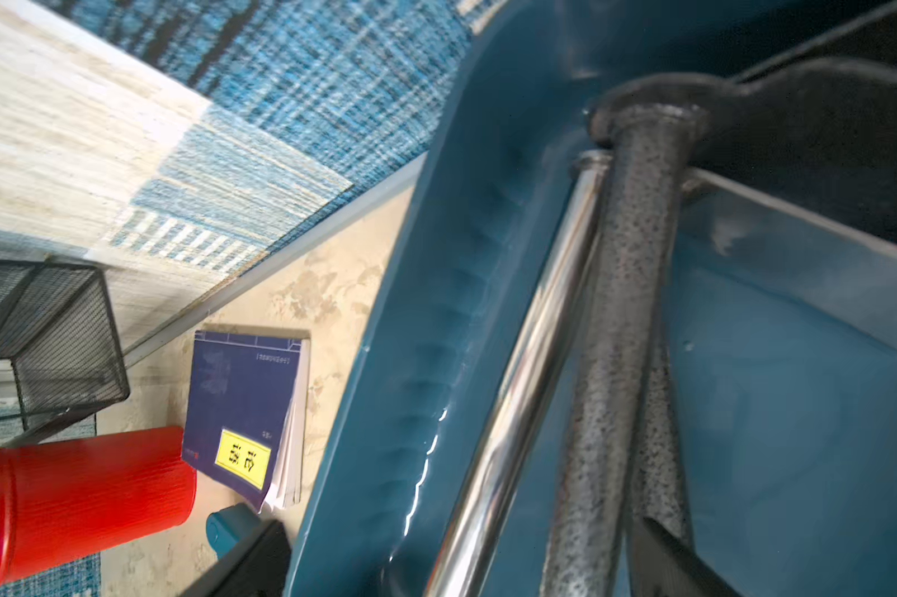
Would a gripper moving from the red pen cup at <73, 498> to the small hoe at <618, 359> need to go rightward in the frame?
Yes.
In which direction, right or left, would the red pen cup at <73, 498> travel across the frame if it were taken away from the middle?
Left.
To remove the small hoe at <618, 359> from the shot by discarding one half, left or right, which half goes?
Right.
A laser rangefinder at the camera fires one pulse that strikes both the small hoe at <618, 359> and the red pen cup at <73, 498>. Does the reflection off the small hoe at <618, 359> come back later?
No.
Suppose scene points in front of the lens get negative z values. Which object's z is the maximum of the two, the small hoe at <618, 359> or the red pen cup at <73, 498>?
The small hoe.
